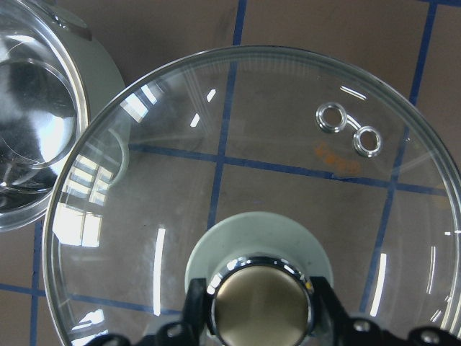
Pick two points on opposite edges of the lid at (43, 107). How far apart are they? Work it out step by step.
Actual size ≈ 18.3 cm
Opposite edges: (43, 20), (43, 213)
Size in pixels = 213 − 20 = 193 px
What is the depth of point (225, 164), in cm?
43.7
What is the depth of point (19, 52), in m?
0.387
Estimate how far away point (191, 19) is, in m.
0.422
